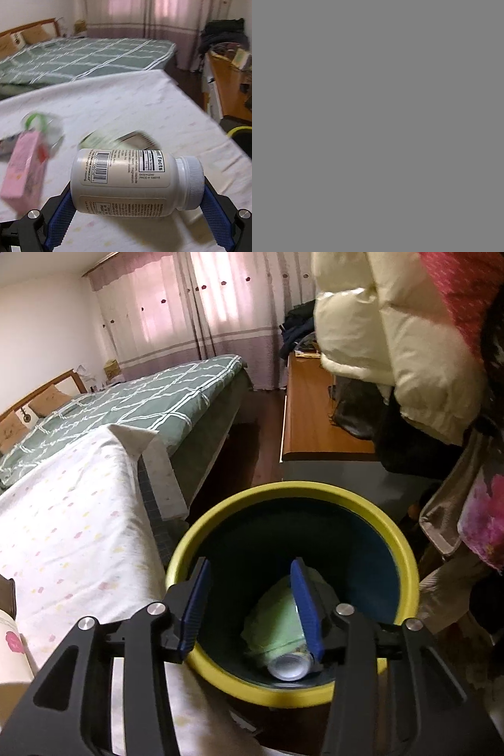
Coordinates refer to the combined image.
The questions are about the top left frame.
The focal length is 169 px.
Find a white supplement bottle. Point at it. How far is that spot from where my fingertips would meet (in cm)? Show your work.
Where the fingertips would meet: pixel (136, 180), depth ≈ 13.1 cm
White supplement bottle: pixel (135, 179), depth ≈ 9.3 cm
Ahead = object depth − fingertip depth = 9.3 − 13.1 = -3.8 cm
Right of the fingertips ≈ 0.0 cm
Down from the fingertips ≈ -1.0 cm
Distance = √(ahead² + right² + down²) = √((-3.8)² + 0.0² + (-1.0)²) = 3.9 cm
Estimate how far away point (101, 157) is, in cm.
10.0
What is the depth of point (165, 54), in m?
1.465
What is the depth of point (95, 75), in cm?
99.0
